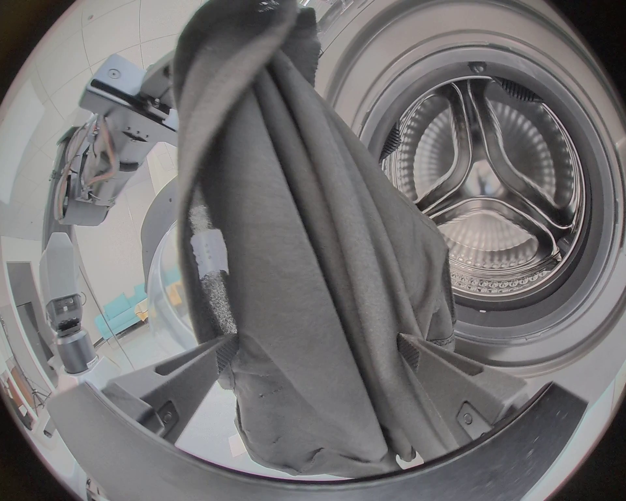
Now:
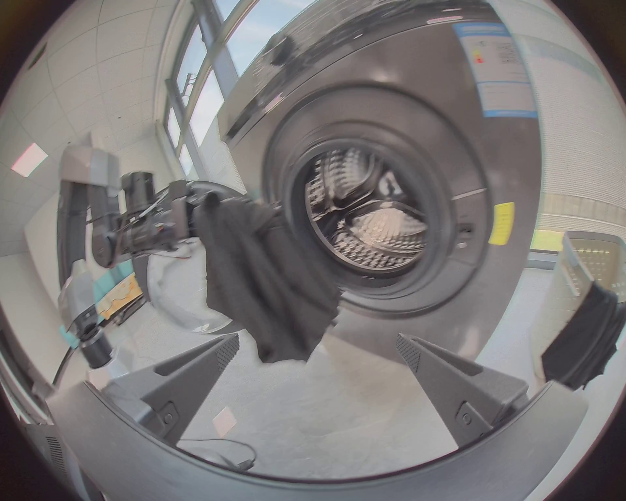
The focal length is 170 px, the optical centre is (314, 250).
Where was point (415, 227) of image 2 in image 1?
[516, 234]
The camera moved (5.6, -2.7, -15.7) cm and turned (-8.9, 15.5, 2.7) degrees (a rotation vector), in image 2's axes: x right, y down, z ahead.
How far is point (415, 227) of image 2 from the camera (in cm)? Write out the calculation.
In image 1: (516, 234)
Lens distortion: too large to triangulate
Estimated depth ≈ 50.3 cm
